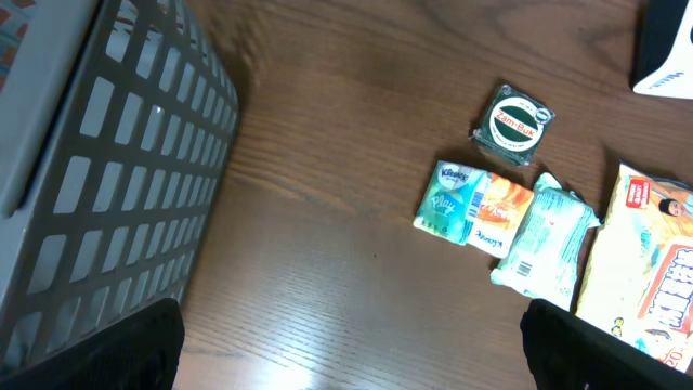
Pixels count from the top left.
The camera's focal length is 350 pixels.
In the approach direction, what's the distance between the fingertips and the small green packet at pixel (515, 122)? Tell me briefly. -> 0.284 metres more.
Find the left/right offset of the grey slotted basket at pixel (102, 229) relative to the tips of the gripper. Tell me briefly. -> Should be 0.133 metres to the left.
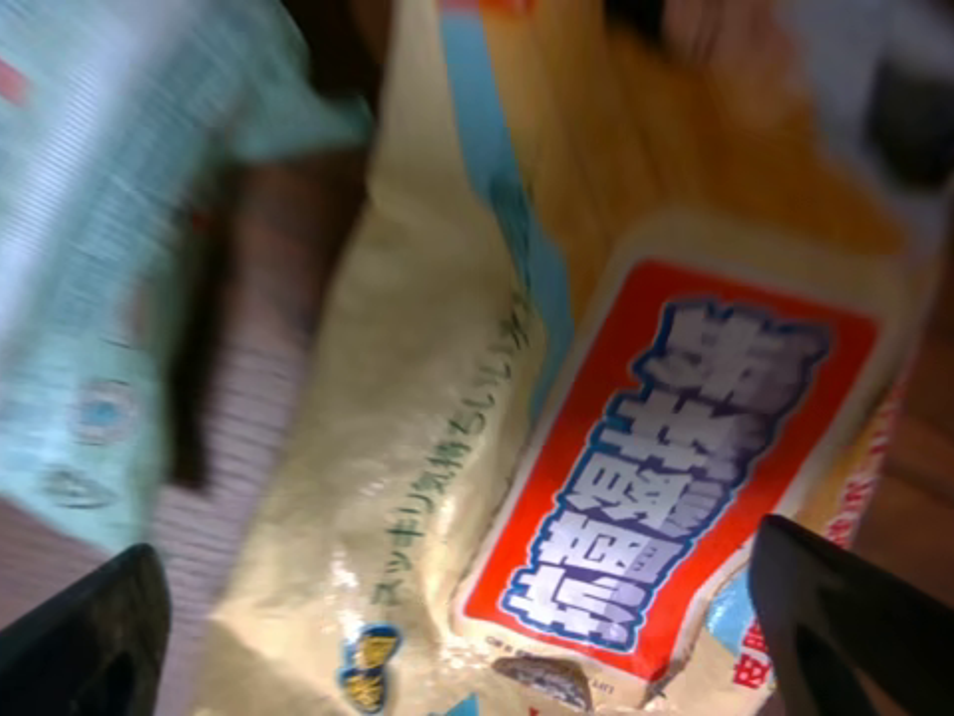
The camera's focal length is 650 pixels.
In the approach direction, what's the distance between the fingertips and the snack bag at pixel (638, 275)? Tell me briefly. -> 0.014 metres more.
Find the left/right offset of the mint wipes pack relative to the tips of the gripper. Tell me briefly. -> Should be 0.062 metres to the left.
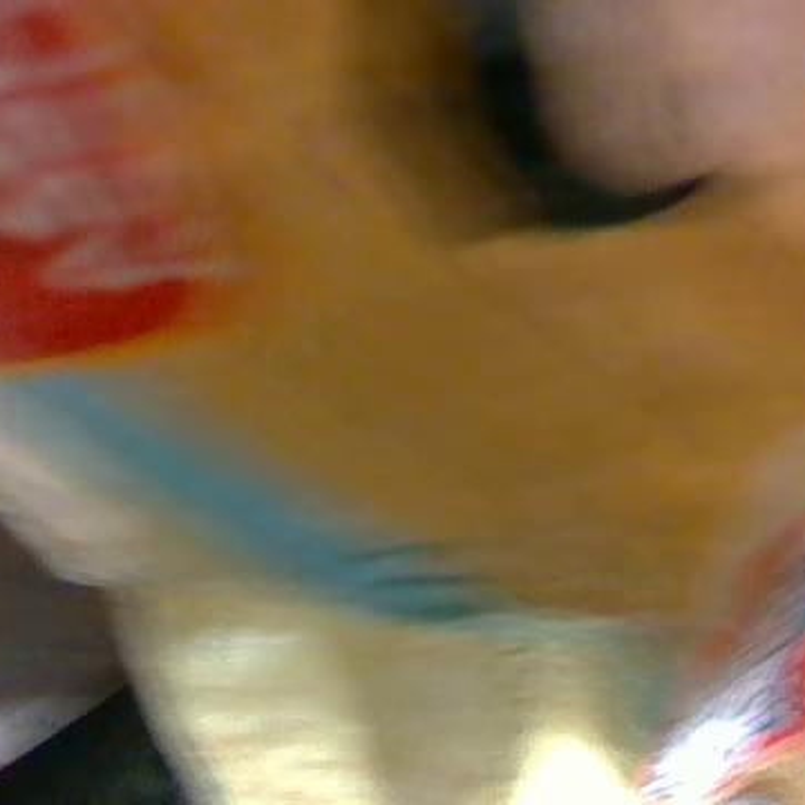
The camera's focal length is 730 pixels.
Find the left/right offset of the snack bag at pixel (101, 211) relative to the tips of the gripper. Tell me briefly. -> Should be 0.037 metres to the left.
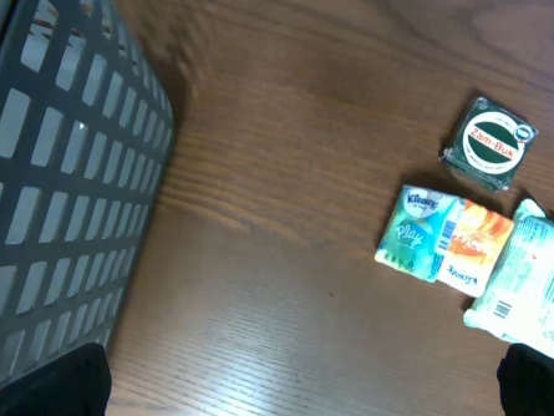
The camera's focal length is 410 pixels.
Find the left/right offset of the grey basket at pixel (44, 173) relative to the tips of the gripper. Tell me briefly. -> Should be 0.120 metres to the left.
